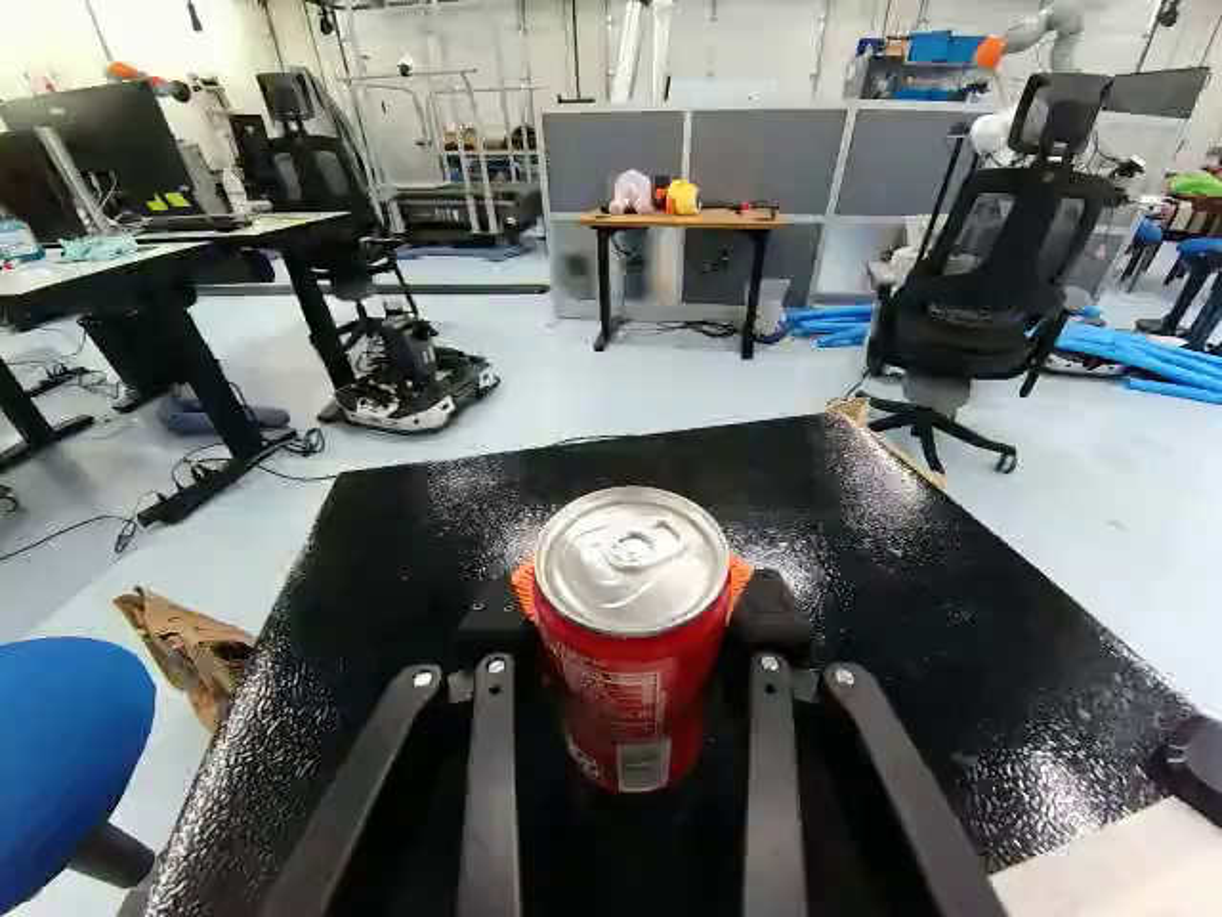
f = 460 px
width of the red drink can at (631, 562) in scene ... 0.051 m
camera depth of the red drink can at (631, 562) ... 0.128 m
